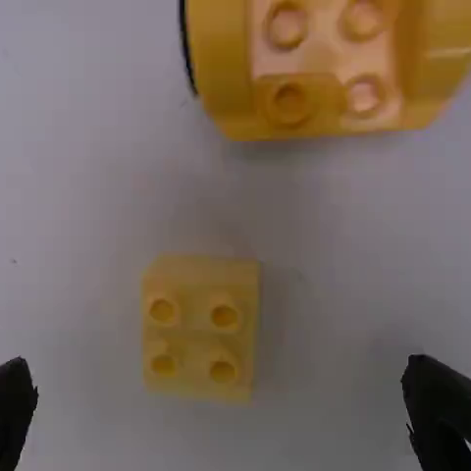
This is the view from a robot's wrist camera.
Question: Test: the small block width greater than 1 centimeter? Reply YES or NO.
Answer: YES.

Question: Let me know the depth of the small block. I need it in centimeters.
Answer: Its depth is about 10.4 centimeters.

